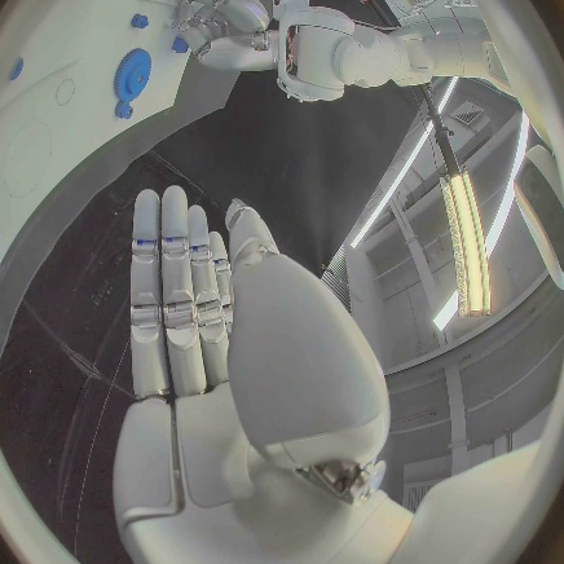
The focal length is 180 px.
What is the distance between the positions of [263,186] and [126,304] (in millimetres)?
877

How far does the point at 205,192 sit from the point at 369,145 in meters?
1.116

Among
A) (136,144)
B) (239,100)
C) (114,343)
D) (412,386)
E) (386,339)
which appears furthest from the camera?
(386,339)

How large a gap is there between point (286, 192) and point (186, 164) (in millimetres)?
613

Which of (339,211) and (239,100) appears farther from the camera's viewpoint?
(339,211)

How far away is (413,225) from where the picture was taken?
7.689 ft

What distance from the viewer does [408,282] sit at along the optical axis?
2.369 m

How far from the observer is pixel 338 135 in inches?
35.99

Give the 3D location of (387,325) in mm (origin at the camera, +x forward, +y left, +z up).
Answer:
(2434, -1640, -545)

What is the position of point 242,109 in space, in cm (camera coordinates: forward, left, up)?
(72.3, 19.2, 72.6)

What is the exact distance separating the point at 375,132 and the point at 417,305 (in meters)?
2.115

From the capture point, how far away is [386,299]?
102.35 inches

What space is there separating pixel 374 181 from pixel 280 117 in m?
0.798

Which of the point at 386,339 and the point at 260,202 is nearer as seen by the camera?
the point at 260,202

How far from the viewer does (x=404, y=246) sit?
2484 millimetres

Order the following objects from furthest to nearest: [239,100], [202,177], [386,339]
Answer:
[386,339], [202,177], [239,100]

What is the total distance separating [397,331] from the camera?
2.270 m

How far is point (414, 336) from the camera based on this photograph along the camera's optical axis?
2035mm

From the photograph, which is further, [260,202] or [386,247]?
[386,247]

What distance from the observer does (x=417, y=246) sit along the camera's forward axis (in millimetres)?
1926

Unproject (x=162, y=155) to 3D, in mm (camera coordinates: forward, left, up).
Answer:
(716, 650, 558)

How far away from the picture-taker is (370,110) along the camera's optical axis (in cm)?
85.6

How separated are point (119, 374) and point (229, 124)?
1066 millimetres
